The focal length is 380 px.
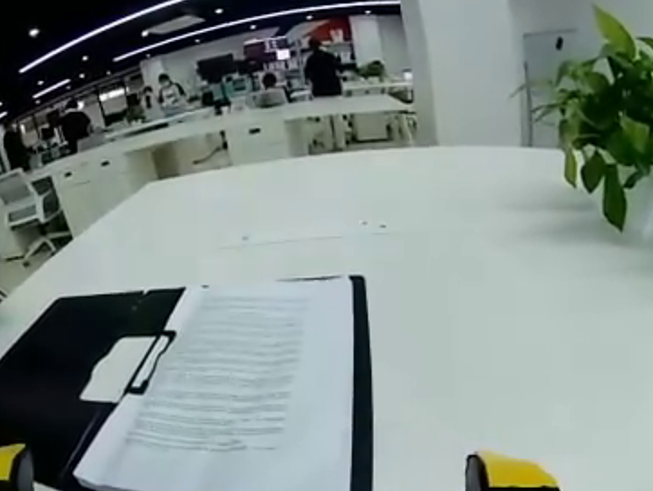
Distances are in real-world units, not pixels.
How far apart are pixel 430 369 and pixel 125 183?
8.788 ft

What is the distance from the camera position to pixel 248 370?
12.75 inches

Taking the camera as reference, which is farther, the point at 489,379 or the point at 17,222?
the point at 17,222

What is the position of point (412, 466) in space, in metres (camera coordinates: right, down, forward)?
(0.068, 0.151, 0.234)

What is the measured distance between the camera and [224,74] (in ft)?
17.048

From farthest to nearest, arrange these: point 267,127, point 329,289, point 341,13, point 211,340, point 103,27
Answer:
1. point 341,13
2. point 103,27
3. point 267,127
4. point 329,289
5. point 211,340

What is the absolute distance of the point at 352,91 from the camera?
15.327 feet

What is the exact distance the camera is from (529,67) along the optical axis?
2.872 metres

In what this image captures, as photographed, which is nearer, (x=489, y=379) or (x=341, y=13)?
(x=489, y=379)

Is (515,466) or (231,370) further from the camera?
(231,370)

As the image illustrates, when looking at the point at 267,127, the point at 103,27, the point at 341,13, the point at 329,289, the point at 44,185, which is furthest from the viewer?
the point at 341,13

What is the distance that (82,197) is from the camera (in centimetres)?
244.4

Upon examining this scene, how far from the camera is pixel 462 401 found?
28.3cm

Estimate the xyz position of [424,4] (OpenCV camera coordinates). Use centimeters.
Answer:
(78.1, -169.3, 225.1)

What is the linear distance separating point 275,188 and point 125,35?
6.032 m

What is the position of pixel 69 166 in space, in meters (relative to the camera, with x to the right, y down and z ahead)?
(-1.905, -0.671, 2.391)

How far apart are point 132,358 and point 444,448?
326 millimetres

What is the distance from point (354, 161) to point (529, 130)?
9.497ft

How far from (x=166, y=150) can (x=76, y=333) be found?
9.876 ft

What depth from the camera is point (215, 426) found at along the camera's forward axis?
0.265 meters

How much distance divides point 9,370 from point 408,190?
0.757 metres

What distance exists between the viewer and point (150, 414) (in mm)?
278

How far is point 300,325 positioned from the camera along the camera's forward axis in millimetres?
383
